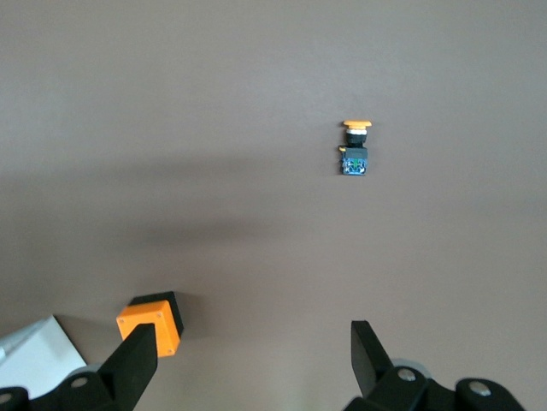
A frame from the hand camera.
> distance camera point (363, 51)
Report lengths in centimeters.
roughly 46.3 cm
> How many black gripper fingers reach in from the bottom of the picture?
There are two black gripper fingers.
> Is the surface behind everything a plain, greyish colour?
Yes, it's plain and greyish.
> Next, the distance between the orange-yellow-capped button at (355, 150) and point (118, 241). Report lengths in centimeters.
roughly 39.5 cm
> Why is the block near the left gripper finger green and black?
It's actually orange and black, not green.
> what is distance between point (91, 350) and point (164, 241)
Report lengths in centimeters.
roughly 25.0 cm
> Would you say the orange-yellow-capped button at (355, 150) or point (91, 350) is farther from the camera?
point (91, 350)
